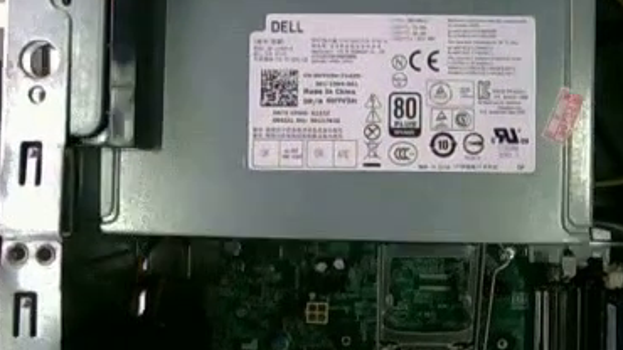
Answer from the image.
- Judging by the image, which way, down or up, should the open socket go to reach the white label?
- up
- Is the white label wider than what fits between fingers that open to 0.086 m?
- no
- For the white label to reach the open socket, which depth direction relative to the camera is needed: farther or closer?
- farther
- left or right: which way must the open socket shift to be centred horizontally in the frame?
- left
